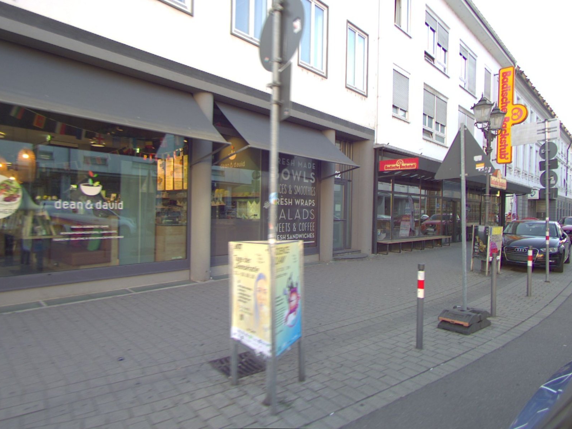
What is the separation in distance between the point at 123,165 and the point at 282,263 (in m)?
18.5

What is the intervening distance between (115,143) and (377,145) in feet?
27.4

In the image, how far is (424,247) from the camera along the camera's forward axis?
48.2 feet

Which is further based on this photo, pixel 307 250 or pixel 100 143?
pixel 307 250

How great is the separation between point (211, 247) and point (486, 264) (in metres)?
7.25

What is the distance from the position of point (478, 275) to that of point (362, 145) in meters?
5.27

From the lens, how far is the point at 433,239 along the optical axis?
1656cm

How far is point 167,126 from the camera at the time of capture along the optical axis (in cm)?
569

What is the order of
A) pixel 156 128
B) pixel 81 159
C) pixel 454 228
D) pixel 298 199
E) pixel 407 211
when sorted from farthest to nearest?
pixel 81 159, pixel 454 228, pixel 407 211, pixel 298 199, pixel 156 128

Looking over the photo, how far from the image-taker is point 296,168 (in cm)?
1001

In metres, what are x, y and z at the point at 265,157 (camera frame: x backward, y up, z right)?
(-9.08, 1.41, -0.55)

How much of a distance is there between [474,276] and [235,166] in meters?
6.78

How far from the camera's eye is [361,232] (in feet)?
40.3

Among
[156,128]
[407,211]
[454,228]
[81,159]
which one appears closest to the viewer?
[156,128]

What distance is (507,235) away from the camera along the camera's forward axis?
10.9 meters

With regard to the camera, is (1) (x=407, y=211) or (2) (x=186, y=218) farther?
(1) (x=407, y=211)

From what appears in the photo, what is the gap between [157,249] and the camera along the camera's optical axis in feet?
41.8

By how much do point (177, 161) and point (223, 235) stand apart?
1.92m

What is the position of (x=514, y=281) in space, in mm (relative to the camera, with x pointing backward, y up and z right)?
(-8453, -1489, 5237)

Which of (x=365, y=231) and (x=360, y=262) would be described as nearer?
(x=360, y=262)

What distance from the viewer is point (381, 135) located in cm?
1268

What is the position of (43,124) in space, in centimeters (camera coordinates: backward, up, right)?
(-632, 160, -448)

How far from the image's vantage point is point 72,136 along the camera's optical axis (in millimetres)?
6743
